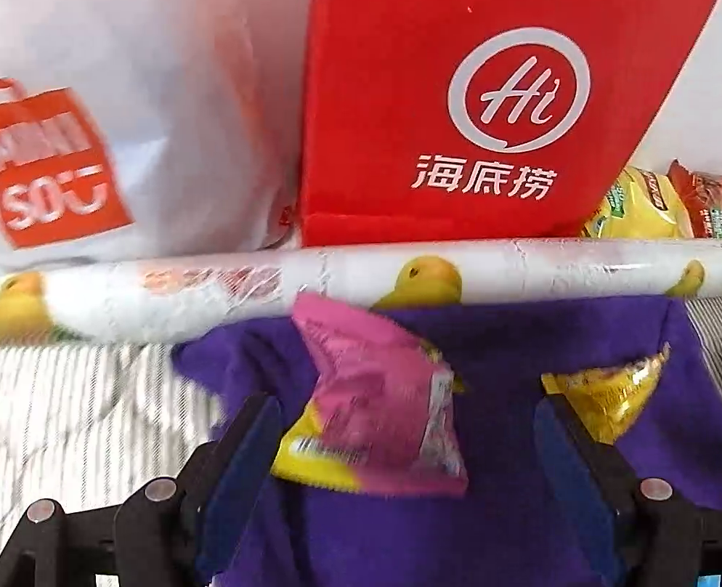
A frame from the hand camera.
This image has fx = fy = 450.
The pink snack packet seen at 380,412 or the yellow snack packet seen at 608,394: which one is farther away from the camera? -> I think the yellow snack packet.
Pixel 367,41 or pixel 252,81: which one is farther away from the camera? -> I think pixel 252,81.
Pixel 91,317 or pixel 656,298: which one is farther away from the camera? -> I think pixel 656,298.
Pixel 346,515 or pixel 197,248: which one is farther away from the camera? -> I think pixel 197,248.
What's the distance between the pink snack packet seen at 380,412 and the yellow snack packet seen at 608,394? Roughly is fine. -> It's about 15 centimetres.
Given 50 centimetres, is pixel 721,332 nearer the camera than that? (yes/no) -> yes
